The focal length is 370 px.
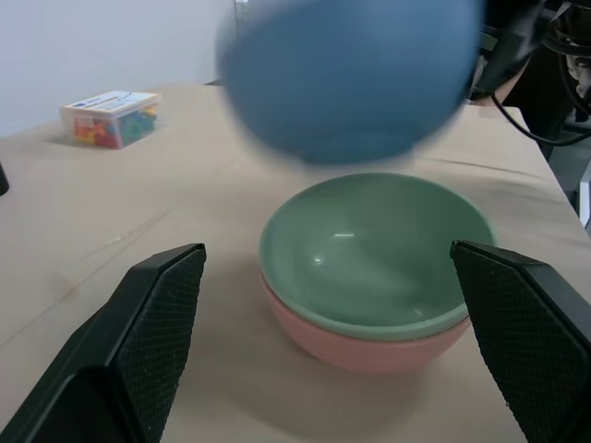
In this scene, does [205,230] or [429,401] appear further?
[205,230]

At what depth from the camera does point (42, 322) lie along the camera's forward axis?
0.262 meters

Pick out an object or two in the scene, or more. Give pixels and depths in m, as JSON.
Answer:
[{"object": "pink bowl", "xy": [369, 346], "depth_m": 0.168}]

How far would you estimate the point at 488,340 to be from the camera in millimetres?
83

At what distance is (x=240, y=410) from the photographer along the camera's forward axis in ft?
0.653

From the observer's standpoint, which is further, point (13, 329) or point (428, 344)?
point (13, 329)

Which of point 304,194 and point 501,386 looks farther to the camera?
point 304,194

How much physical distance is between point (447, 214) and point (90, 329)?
0.723ft

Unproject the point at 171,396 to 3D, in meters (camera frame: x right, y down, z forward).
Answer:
(-0.026, 0.036, 0.075)

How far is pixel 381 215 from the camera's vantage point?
0.264 m

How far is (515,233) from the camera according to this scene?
340 mm

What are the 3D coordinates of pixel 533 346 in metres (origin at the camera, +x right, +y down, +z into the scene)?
(0.044, 0.023, 0.067)

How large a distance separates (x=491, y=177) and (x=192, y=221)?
13.84 inches

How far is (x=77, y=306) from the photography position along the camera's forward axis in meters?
0.273

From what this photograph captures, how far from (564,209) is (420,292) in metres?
0.239

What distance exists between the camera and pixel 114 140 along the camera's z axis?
1.796ft

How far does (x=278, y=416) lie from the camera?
0.196 meters
